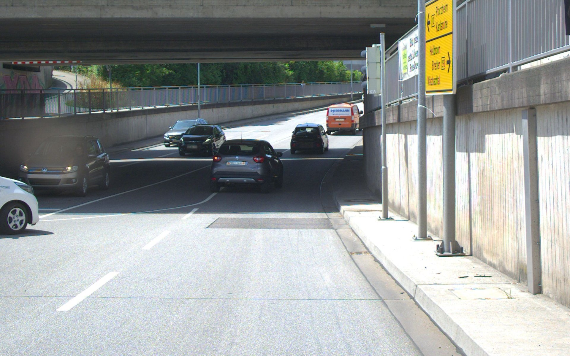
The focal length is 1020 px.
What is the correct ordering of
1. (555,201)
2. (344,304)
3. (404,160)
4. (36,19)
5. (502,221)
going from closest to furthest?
(555,201), (344,304), (502,221), (404,160), (36,19)

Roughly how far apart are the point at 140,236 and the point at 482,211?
7.03m

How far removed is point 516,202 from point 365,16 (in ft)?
58.9

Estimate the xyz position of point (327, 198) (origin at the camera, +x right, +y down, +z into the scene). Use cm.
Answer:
(121, 67, 2794)

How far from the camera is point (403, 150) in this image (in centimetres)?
2116

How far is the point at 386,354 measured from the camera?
7.90 meters

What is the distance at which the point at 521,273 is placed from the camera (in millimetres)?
10764

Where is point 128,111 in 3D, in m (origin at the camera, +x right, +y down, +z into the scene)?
(-8.59, -3.46, 56.61)

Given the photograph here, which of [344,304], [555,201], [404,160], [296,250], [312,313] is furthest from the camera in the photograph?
[404,160]

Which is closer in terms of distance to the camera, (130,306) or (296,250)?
(130,306)

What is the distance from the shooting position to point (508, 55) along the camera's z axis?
1131 centimetres

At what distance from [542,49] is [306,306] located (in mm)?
3441

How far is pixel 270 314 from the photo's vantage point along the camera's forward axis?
9659 millimetres

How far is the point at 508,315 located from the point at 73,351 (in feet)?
12.0

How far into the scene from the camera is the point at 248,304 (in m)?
10.4

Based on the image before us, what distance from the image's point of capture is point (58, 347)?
8.04 metres

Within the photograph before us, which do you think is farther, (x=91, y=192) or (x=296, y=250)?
(x=91, y=192)

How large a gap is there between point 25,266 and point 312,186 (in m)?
19.7

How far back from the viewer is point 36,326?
29.4 feet

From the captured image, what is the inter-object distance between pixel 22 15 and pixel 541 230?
66.2 feet

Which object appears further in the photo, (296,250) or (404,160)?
(404,160)

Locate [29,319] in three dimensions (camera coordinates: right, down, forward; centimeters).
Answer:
(-232, 132, 929)

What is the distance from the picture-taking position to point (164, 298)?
10766 millimetres
